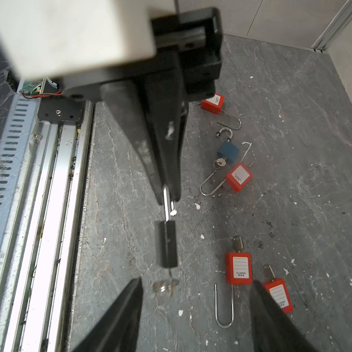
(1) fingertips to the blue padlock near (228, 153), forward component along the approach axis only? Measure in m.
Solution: Approximately 0.329 m.
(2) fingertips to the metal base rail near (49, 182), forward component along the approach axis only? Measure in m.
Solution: Approximately 0.234 m.
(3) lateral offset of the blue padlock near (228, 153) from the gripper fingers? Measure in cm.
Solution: 7.2 cm right.
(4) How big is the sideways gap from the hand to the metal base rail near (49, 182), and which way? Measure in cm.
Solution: 24.3 cm left.
